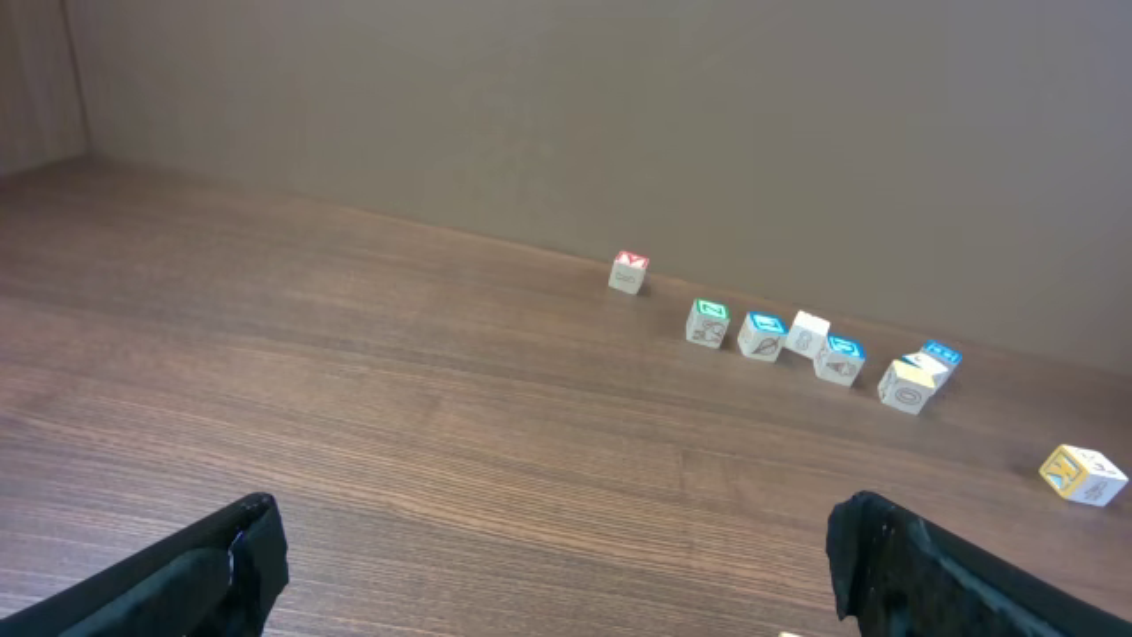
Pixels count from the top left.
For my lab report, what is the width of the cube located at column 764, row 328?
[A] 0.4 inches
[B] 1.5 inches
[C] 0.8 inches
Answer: [B] 1.5 inches
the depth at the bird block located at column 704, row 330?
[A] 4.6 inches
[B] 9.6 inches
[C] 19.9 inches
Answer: [C] 19.9 inches
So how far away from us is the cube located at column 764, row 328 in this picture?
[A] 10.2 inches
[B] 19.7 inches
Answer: [B] 19.7 inches
